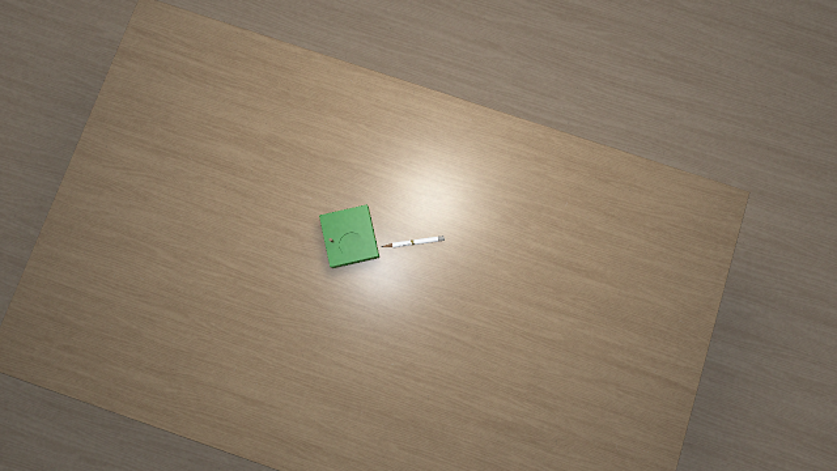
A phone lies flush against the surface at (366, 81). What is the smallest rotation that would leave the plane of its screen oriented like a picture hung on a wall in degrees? 90
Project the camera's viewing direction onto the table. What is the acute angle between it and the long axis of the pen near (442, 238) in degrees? 80
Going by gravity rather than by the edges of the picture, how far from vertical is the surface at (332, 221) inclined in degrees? 90
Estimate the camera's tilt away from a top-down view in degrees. 7
